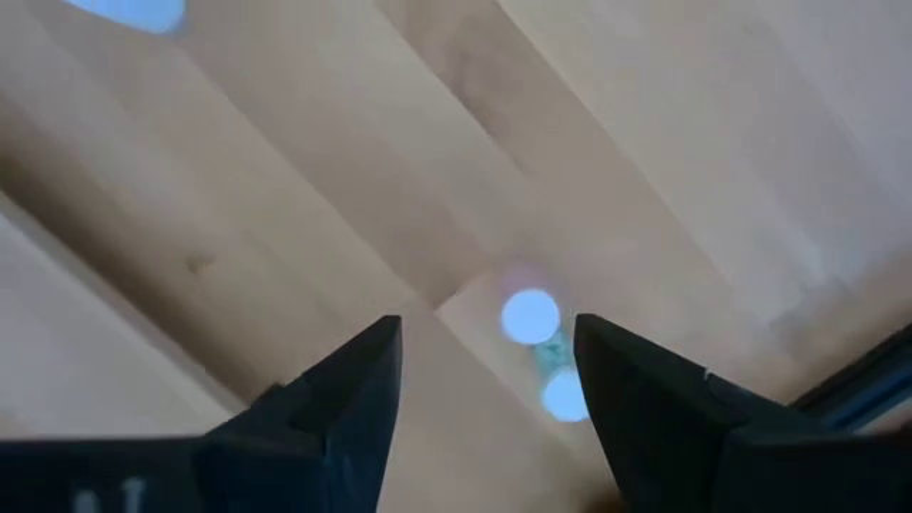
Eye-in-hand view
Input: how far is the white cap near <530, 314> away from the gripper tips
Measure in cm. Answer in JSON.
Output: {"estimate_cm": 10.4}
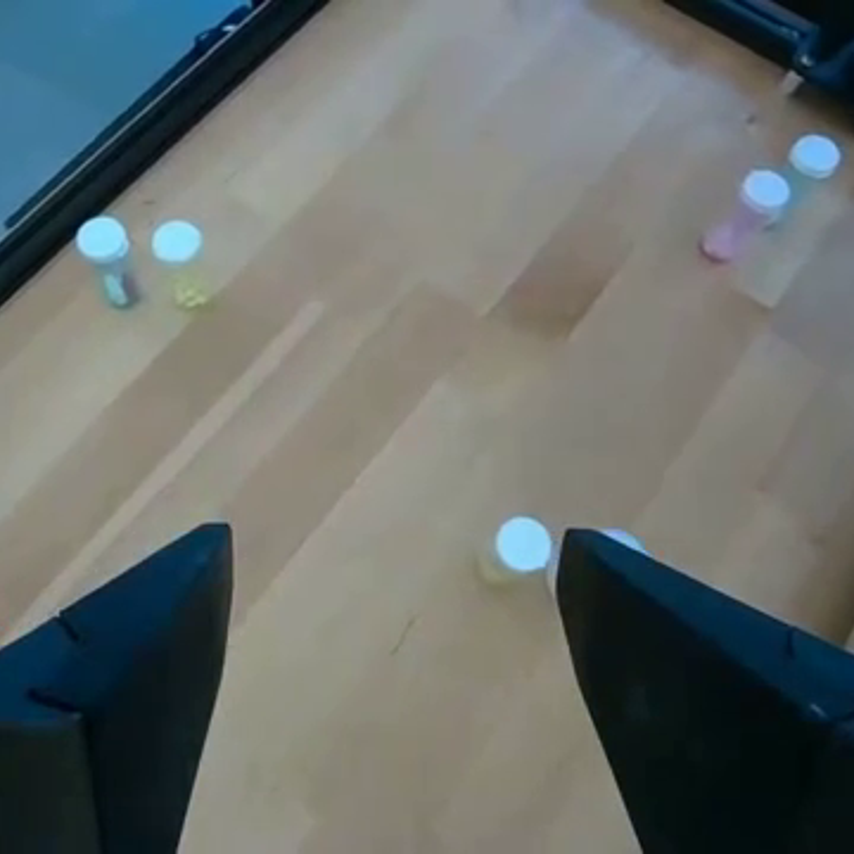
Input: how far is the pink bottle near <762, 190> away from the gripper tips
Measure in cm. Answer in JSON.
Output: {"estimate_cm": 44.9}
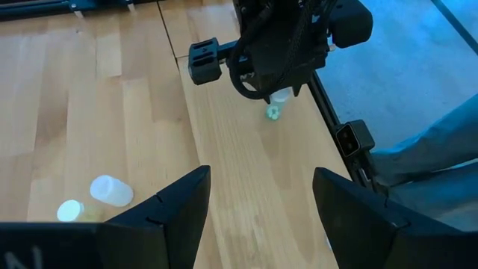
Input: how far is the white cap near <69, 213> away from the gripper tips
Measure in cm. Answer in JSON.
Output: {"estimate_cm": 29.1}
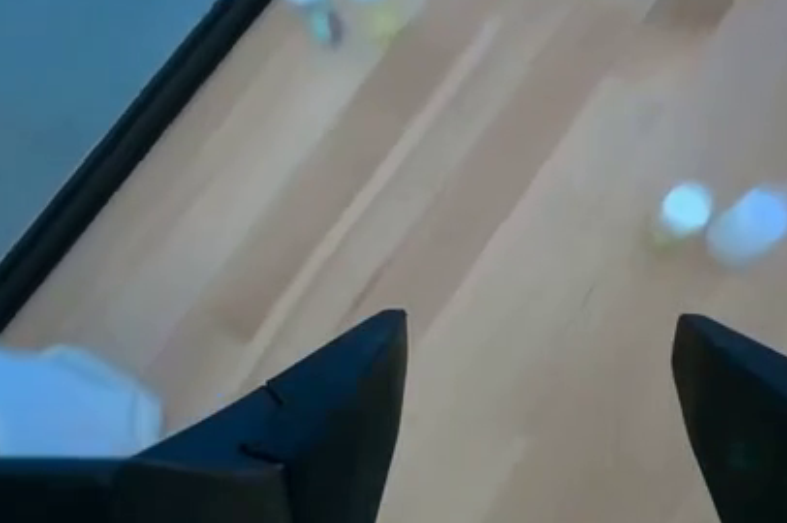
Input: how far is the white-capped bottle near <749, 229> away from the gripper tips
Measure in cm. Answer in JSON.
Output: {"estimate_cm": 28.7}
